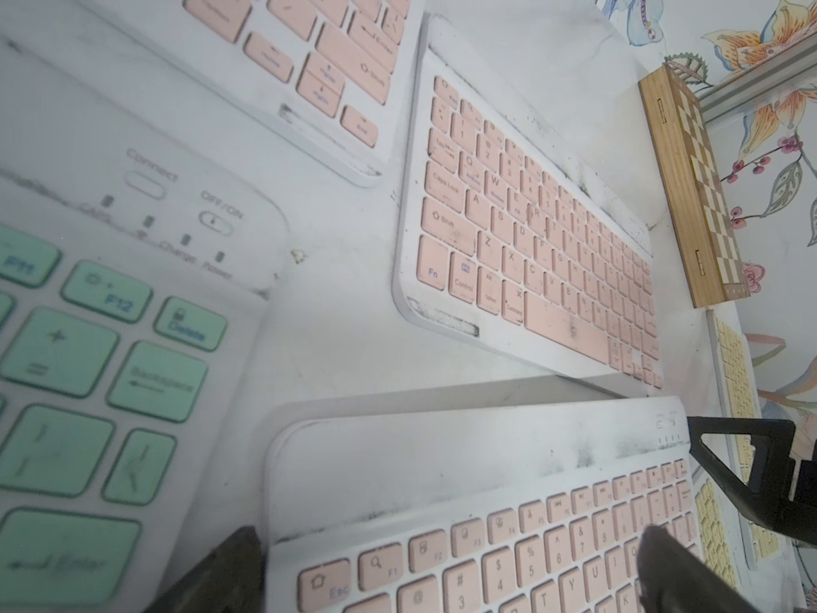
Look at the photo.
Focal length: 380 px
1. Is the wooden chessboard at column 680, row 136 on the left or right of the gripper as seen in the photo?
Easy: right.
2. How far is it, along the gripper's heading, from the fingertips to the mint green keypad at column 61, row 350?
About 5 mm along the axis.
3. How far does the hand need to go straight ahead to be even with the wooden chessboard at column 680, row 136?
I'd say 375 mm.
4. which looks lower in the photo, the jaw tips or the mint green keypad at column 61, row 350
The jaw tips are lower in the photo.
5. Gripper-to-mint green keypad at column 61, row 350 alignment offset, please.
Slide 80 mm to the left and 50 mm up.
